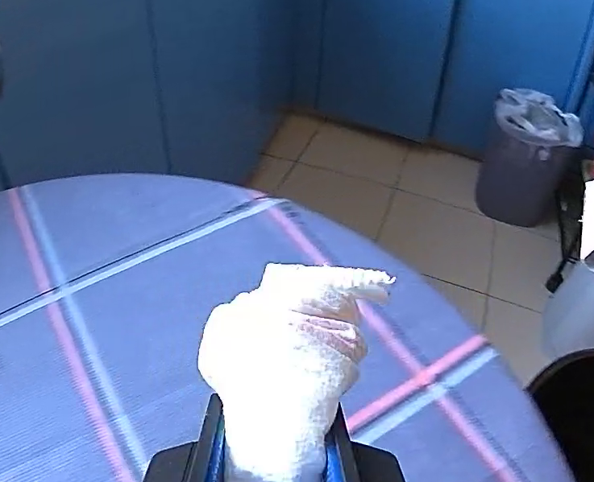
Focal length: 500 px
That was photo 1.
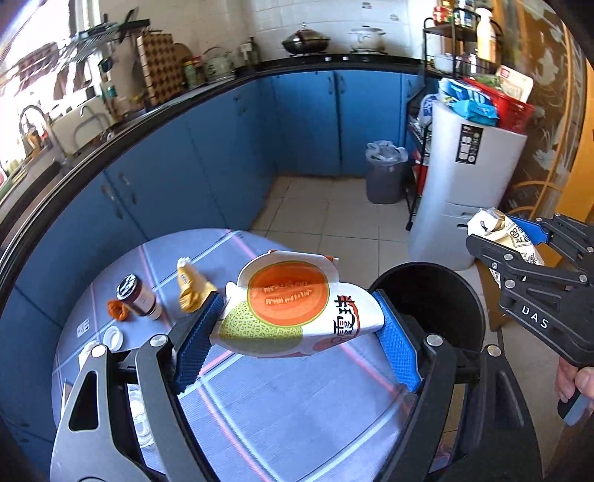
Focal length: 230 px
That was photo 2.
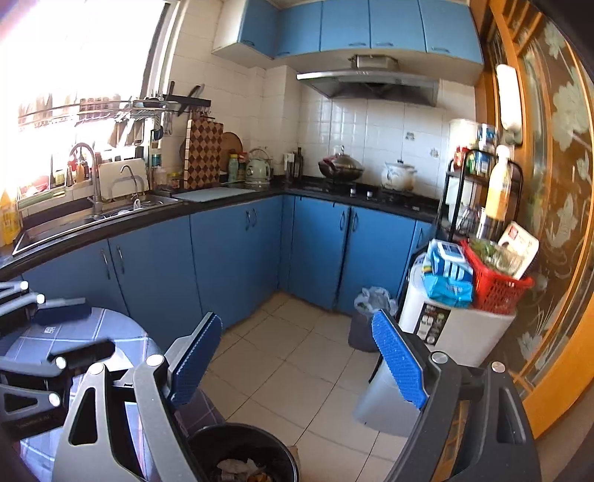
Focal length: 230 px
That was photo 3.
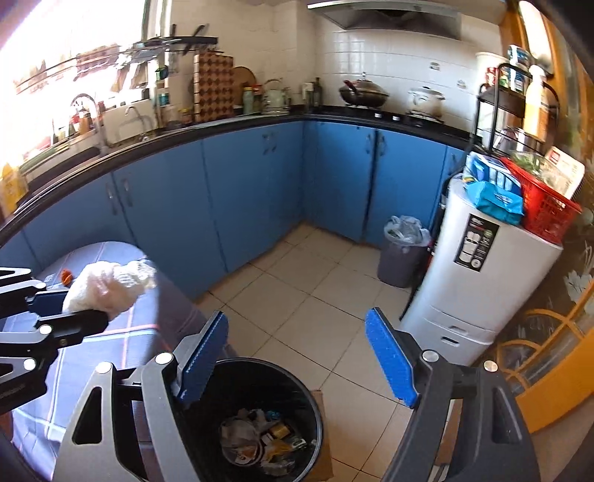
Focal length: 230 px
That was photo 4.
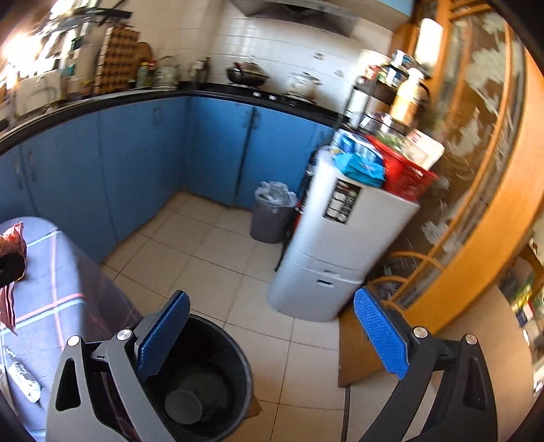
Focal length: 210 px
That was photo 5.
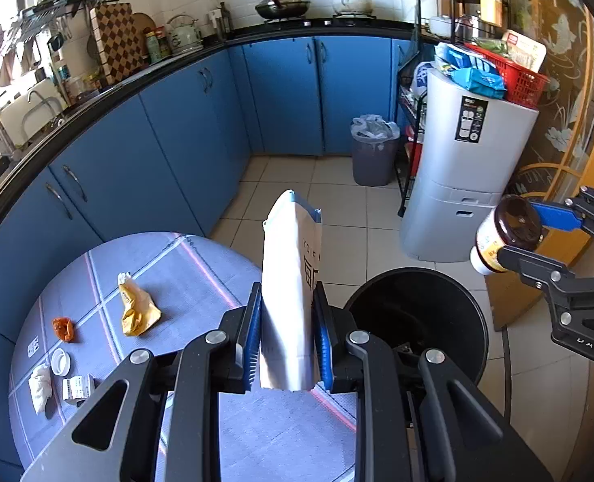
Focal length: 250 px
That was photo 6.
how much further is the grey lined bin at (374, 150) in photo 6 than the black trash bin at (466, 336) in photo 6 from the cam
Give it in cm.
77.5

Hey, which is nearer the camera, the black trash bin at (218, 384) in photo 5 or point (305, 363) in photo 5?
black trash bin at (218, 384) in photo 5

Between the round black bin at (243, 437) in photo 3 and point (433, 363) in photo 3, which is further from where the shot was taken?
round black bin at (243, 437) in photo 3

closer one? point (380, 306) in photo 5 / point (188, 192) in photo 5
point (380, 306) in photo 5

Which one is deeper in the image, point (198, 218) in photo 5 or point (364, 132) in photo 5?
point (198, 218) in photo 5

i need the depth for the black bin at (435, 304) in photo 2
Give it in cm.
39.5

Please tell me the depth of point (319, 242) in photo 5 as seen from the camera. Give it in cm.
67.8

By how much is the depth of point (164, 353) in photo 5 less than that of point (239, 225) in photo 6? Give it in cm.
109.5

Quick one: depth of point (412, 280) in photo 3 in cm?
57.3

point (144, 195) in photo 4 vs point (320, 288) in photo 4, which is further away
point (320, 288) in photo 4

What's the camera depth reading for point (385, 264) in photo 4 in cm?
112.0

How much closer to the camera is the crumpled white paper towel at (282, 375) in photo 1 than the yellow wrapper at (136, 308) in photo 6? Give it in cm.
14.1

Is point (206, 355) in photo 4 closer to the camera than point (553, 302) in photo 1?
Yep.

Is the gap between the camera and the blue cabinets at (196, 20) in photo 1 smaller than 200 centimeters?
Yep.

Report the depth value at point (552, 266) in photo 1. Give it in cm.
118.0

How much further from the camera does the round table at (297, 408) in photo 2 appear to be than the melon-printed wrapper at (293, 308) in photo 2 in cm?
8.3

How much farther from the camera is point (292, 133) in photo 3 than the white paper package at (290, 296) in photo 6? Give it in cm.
163.1

